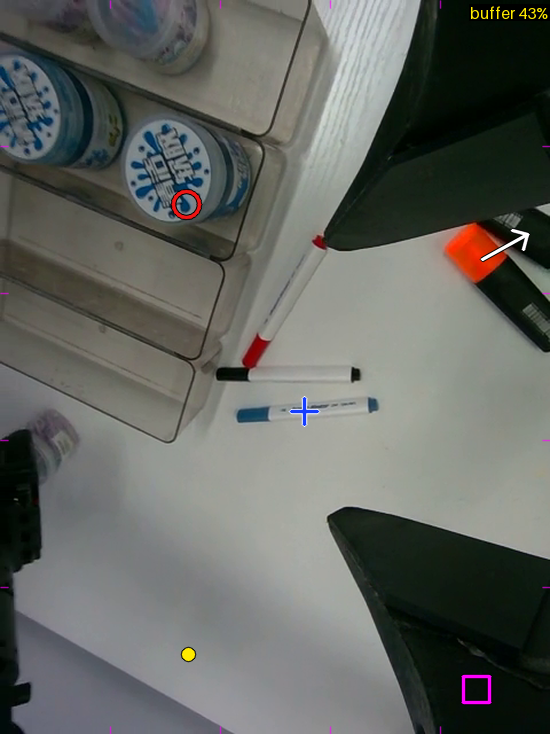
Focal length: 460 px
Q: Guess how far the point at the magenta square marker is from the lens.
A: roughly 2.7 inches
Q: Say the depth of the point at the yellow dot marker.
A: roughly 21.6 inches
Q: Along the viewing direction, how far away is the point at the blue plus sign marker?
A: roughly 15.2 inches
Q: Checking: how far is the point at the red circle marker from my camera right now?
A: roughly 11.0 inches
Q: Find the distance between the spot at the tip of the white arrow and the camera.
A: roughly 11.4 inches
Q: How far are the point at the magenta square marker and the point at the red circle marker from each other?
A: roughly 10.7 inches
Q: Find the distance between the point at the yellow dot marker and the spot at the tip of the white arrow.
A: roughly 22.7 inches
